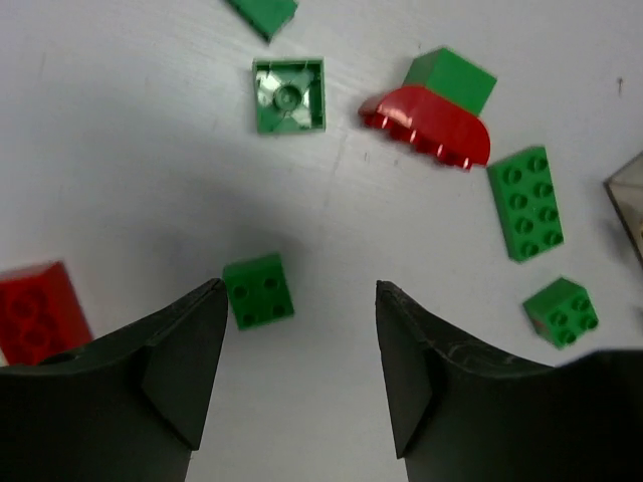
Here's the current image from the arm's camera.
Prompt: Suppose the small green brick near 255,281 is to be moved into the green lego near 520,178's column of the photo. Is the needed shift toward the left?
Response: no

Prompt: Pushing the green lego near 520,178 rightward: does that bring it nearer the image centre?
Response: no

